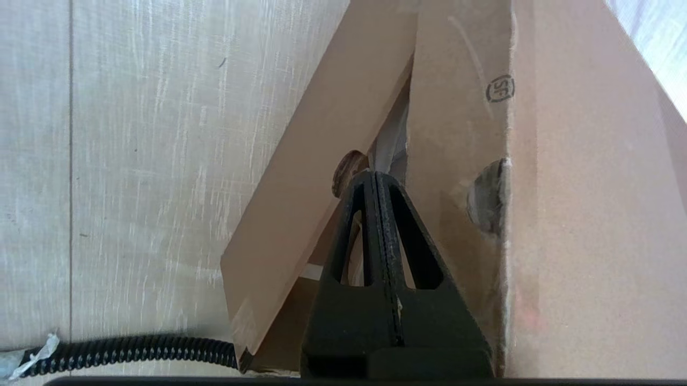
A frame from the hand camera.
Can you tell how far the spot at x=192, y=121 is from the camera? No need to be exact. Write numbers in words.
Twenty-nine centimetres.
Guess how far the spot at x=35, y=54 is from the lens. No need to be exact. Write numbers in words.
Twenty-three centimetres.
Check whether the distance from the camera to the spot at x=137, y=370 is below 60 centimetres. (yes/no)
Yes.
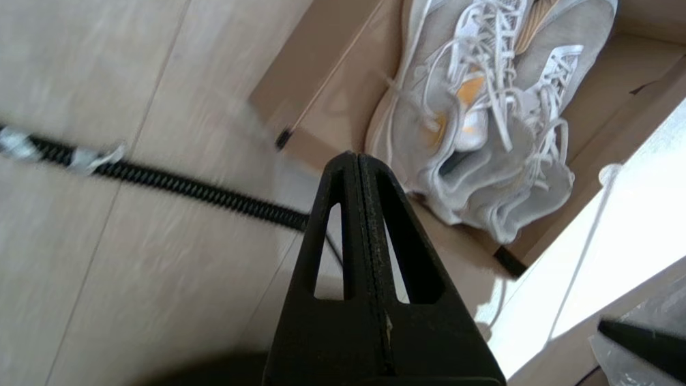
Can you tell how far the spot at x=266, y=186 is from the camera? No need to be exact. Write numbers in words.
Forty-eight centimetres.
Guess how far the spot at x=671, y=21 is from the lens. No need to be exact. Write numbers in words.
Forty centimetres.
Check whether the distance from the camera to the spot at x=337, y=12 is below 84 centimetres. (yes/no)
Yes.
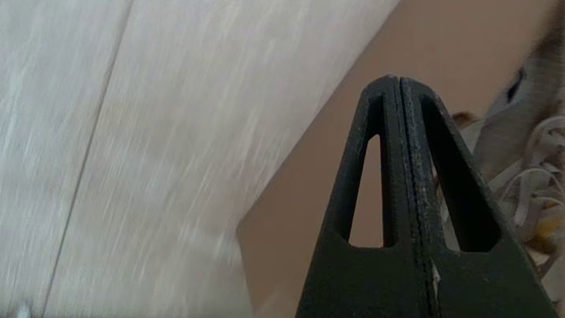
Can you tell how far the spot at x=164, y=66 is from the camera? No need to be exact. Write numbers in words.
Thirty-two centimetres.
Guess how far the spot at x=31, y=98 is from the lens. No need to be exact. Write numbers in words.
Thirty-two centimetres.
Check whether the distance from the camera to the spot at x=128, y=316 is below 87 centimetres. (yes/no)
Yes.
